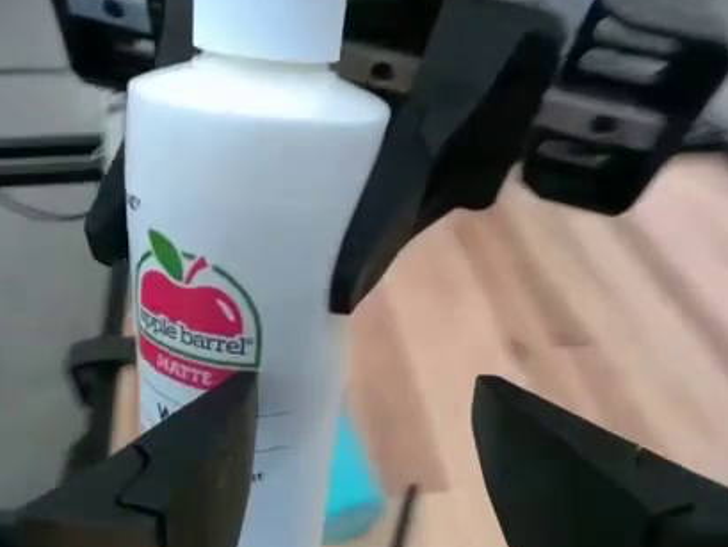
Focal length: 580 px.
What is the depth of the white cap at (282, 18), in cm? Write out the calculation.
Actual span ≈ 2.5 cm
Opposite edges: (194, 18), (342, 18)
Span in pixels = 342 - 194 = 148 px
Depth = focal length · actual span / span in pixels = 580 · 2.5 / 148 = 9.8 cm
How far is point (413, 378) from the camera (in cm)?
46.3
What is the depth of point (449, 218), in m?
0.62
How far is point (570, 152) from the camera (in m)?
0.16
